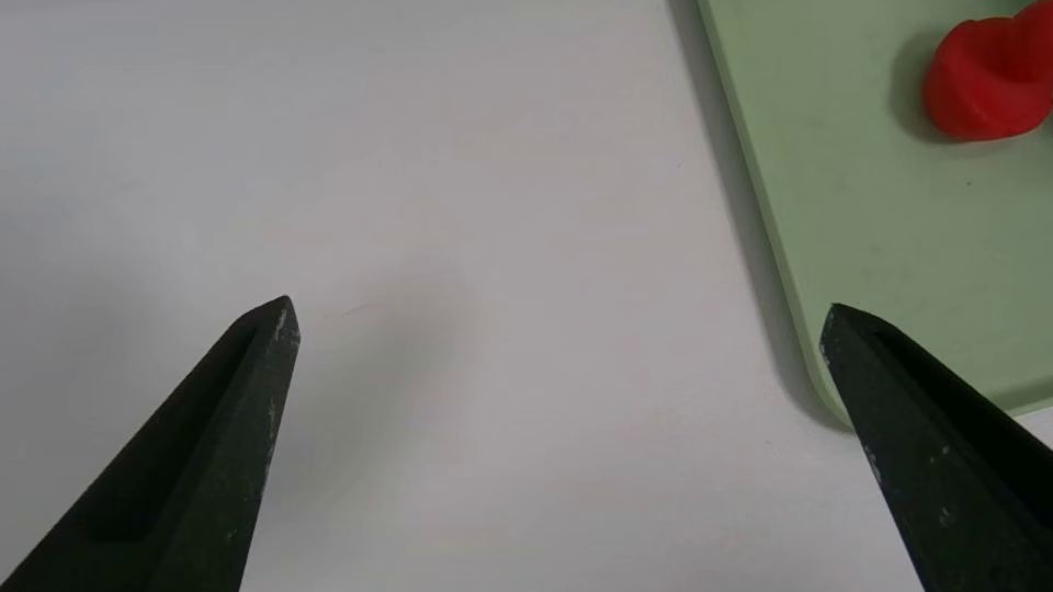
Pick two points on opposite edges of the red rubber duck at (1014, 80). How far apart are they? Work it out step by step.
Physical size ≈ 4.1 cm
Edge pixels: (997, 18), (1029, 129)
Size in pixels = √((1029 - 997)² + (129 - 18)²) = 116 px
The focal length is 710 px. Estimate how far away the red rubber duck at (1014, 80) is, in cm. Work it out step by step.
Distance = focal length × physical size / size in pixels = 710 × 4.1 / 116 = 25.1 cm
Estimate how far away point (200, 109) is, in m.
0.247
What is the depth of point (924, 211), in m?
0.262
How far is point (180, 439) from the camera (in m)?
0.085
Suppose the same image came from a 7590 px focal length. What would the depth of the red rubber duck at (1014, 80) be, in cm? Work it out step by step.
Distance = focal length × physical size / size in pixels = 7590 × 4.1 / 116 = 268.3 cm
